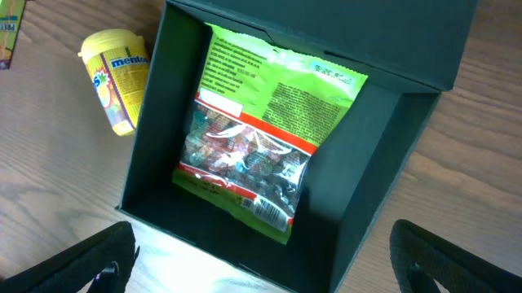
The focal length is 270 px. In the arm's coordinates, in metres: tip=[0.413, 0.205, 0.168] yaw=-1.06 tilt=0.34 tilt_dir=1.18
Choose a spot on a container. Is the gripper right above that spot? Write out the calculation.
Container: pixel (112, 54)
Where the gripper would land: (294, 158)
Offset right in the picture ≈ -0.160 m
Offset up in the picture ≈ 0.092 m
Picture right, in the arm's axes = (cos(yaw), sin(yaw)) = (cos(-1.06), sin(-1.06)) = (0.489, -0.872)
Picture up, in the arm's axes = (-sin(yaw), cos(yaw)) = (0.872, 0.489)
Move = offset right × picture right + offset up × picture up = -0.160 × (0.489, -0.872) + 0.092 × (0.872, 0.489) = (0.002, 0.185) m
New position = tip + move = (0.413, 0.205) + (0.002, 0.185) = (0.415, 0.390) m
Distance to move = √(0.002² + 0.185²) = 0.185 m
Lined up (within 0.02 m)? 0.185 ≥ 0.02, so no
